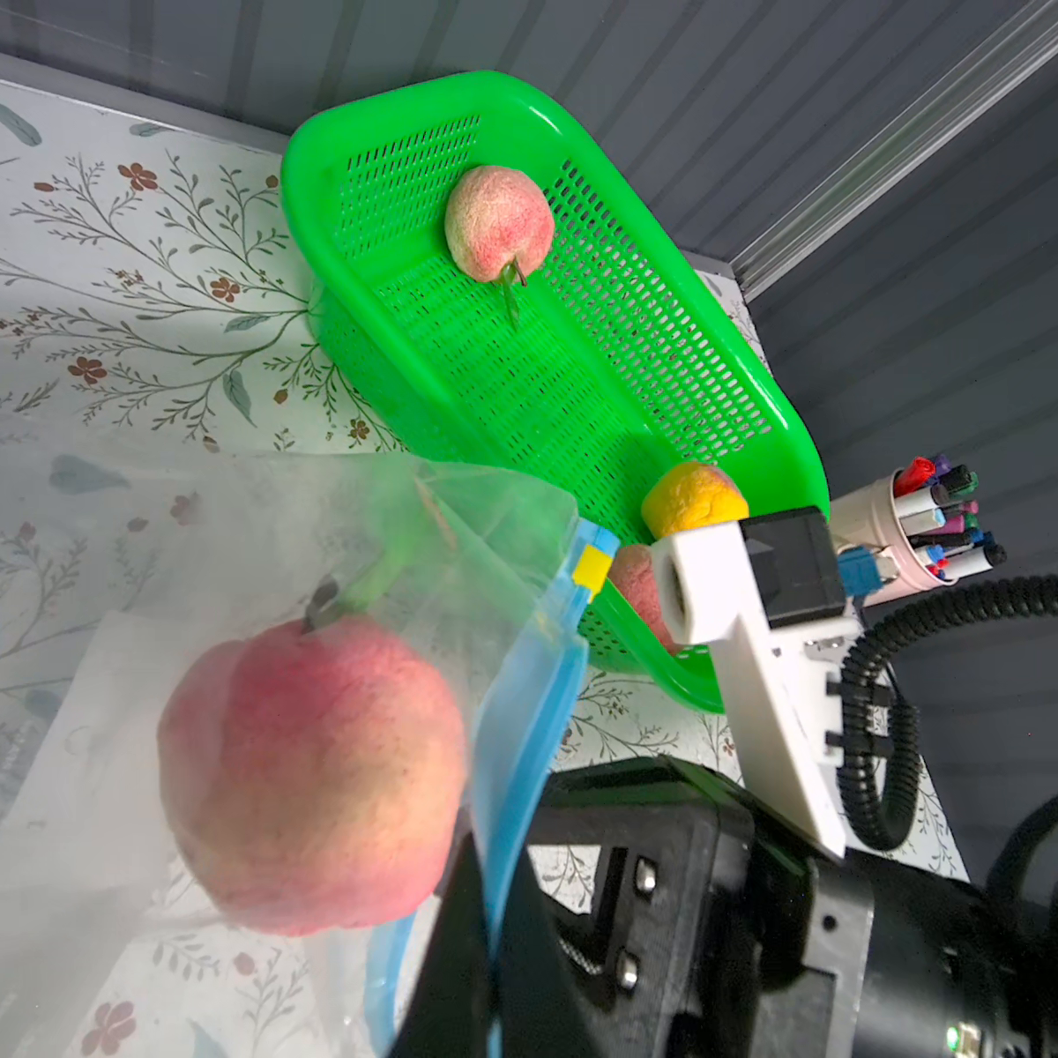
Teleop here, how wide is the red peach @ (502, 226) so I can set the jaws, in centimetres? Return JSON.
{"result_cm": 7.4}
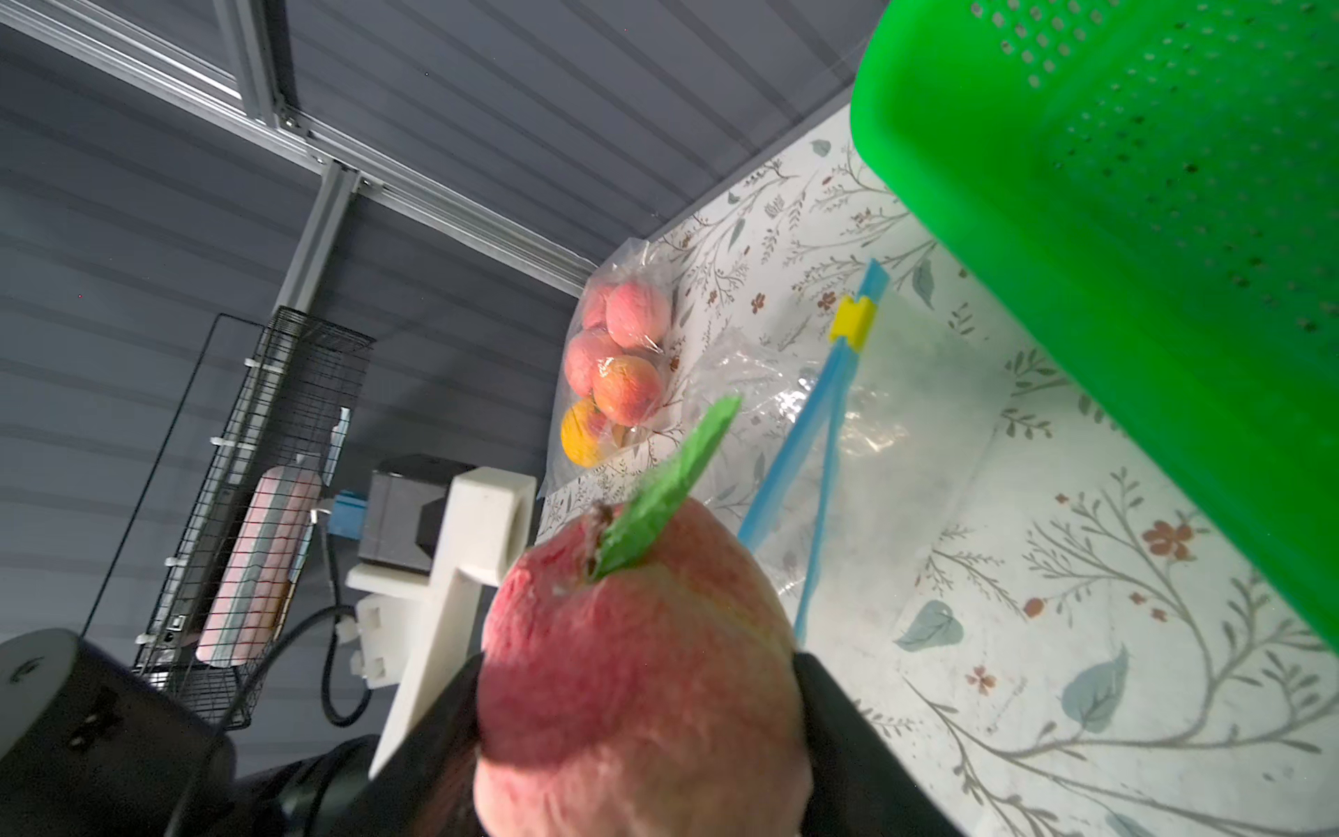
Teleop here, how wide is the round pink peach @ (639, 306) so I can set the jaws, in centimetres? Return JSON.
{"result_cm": 6.7}
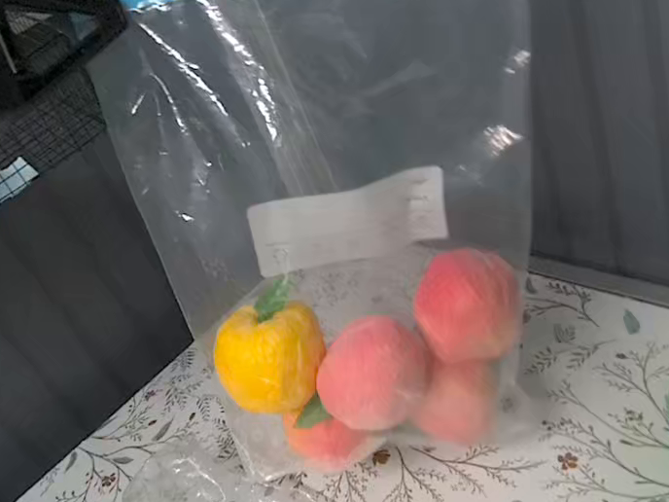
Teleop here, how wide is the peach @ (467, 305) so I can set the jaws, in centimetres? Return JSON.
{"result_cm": 6.4}
